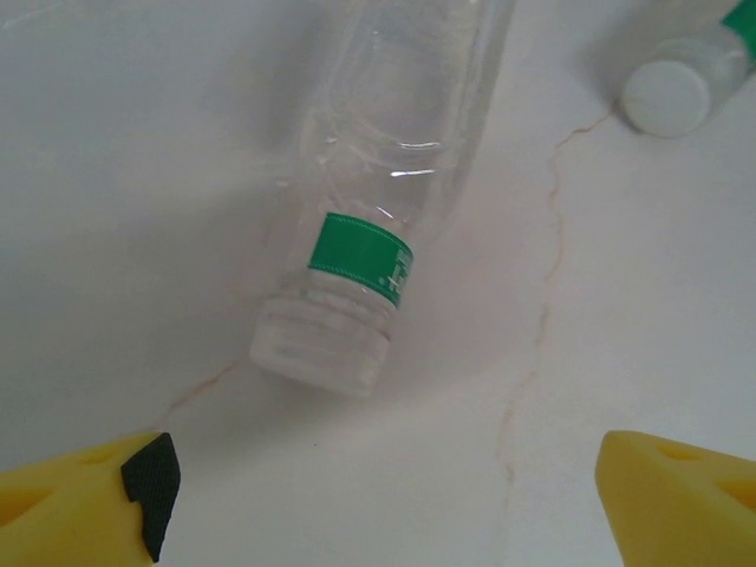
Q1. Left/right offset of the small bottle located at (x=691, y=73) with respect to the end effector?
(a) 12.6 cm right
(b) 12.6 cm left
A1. (a) 12.6 cm right

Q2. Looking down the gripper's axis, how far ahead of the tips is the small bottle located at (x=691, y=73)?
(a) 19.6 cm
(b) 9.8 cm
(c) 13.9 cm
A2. (c) 13.9 cm

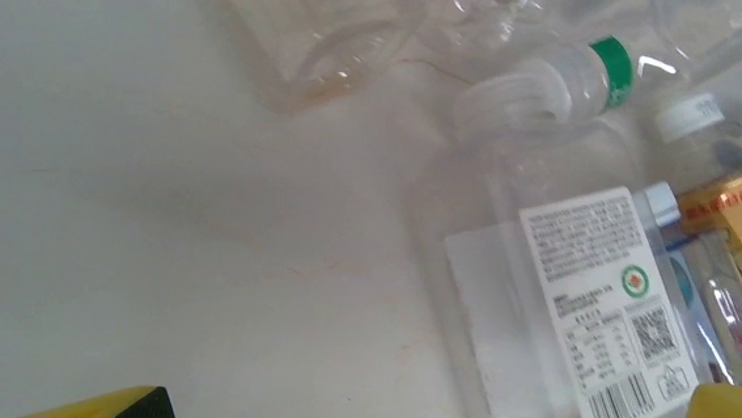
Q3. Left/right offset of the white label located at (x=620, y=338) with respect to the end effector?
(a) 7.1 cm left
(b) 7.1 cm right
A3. (b) 7.1 cm right

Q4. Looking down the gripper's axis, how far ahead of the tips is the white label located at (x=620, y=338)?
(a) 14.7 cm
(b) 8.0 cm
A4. (b) 8.0 cm

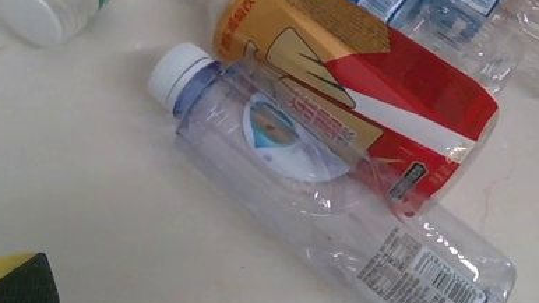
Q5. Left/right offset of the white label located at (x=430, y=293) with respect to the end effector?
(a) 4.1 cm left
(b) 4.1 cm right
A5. (b) 4.1 cm right

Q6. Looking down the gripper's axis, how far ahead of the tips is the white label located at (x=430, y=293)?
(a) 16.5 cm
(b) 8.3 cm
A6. (b) 8.3 cm

